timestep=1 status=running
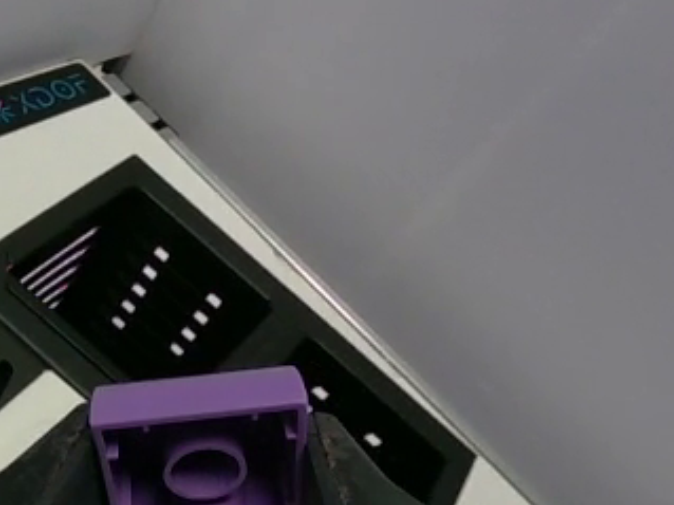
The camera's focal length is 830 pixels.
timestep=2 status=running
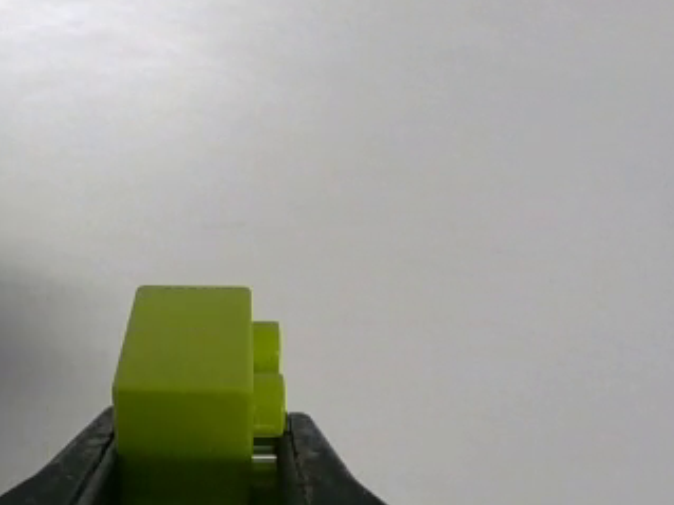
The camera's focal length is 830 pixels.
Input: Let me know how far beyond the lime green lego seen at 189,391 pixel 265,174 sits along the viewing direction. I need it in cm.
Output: ~13.2 centimetres.
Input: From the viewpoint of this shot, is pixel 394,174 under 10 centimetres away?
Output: No.
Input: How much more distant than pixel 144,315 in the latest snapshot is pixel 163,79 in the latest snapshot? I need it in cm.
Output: ~9.5 centimetres.
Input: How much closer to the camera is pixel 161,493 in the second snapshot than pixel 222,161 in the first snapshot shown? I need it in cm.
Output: 50.8 centimetres.
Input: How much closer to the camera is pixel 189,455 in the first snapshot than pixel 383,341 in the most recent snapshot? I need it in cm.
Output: 14.3 centimetres.
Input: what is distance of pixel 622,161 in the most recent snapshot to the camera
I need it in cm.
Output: ~31.7 centimetres.
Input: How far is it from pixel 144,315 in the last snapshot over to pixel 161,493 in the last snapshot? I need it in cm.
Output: ~2.7 centimetres.
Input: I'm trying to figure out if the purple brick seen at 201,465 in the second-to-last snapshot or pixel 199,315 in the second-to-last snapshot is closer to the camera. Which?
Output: The purple brick seen at 201,465 in the second-to-last snapshot.
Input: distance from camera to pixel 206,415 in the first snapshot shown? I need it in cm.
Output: ~12.0 centimetres.
